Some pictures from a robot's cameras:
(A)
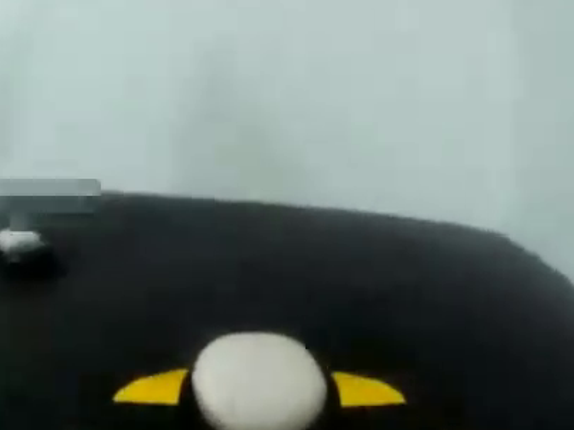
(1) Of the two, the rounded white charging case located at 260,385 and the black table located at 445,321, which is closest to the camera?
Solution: Pretty sure it's the rounded white charging case.
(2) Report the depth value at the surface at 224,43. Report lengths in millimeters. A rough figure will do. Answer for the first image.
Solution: Roughly 470 mm from the viewpoint.
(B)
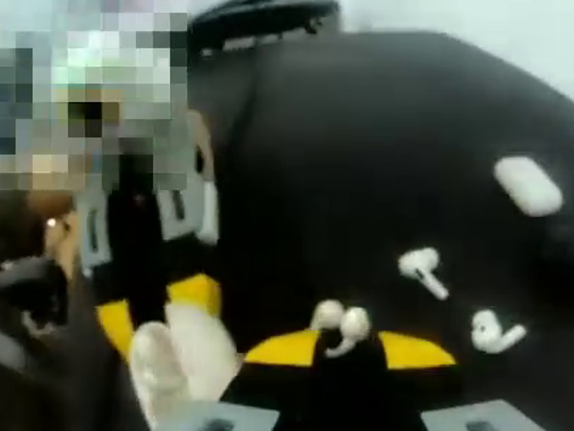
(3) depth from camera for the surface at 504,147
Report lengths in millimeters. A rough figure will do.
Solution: 223 mm or so.
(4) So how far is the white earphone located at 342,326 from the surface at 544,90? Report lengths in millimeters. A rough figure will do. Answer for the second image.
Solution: 500 mm or so.
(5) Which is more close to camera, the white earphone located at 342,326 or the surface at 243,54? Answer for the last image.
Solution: The white earphone located at 342,326 is closer to the camera.
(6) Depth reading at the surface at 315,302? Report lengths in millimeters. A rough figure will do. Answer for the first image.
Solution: Looks like 197 mm.
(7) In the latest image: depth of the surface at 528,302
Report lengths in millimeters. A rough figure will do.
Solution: About 125 mm from the camera.
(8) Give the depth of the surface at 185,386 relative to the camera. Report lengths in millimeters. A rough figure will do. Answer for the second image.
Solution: It's about 98 mm away.
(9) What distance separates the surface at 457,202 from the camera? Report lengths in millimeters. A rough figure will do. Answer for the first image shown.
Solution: 492 mm, roughly.
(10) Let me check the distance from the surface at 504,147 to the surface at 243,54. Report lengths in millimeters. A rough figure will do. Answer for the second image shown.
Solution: Around 457 mm.
